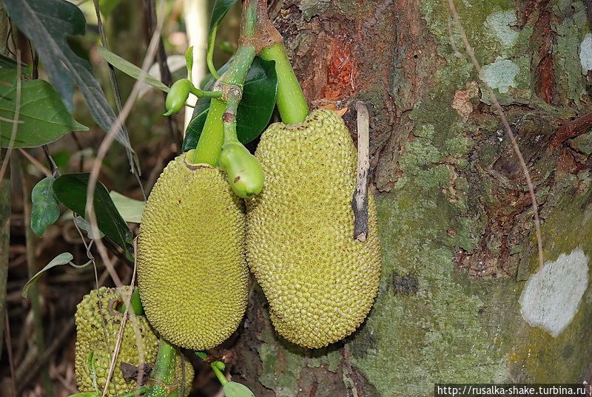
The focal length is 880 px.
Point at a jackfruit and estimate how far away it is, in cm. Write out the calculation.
Position in the image: (311, 232)
Opposite edges: (304, 121), (322, 345)
Apparent size = sqrt((322 - 304)**2 + (345 - 121)**2) = 225 px
Actual size ~ 30.3 cm
Distance = focal length * actual size / apparent size = 880 * 30.3 / 225 = 118.5 cm
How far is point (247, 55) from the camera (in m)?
1.206
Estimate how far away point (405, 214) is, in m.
1.294
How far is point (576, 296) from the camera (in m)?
1.359
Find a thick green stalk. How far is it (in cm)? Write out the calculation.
Position in the image: (286, 86)
Opposite edges: (273, 44), (298, 122)
Apparent size = sqrt((298 - 273)**2 + (122 - 44)**2) = 82 px
Actual size ~ 11.3 cm
Distance = focal length * actual size / apparent size = 880 * 11.3 / 82 = 121.3 cm
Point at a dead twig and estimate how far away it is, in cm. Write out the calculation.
Position in the image: (362, 173)
Opposite edges: (360, 239), (362, 102)
Apparent size = sqrt((362 - 360)**2 + (239 - 102)**2) = 137 px
Actual size ~ 18.7 cm
Distance = focal length * actual size / apparent size = 880 * 18.7 / 137 = 120.1 cm
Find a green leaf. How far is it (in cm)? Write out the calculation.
Position in the image: (247, 106)
Opposite edges: (183, 146), (277, 79)
Apparent size = sqrt((277 - 183)**2 + (146 - 79)**2) = 115 px
Actual size ~ 16.2 cm
Distance = focal length * actual size / apparent size = 880 * 16.2 / 115 = 124.0 cm
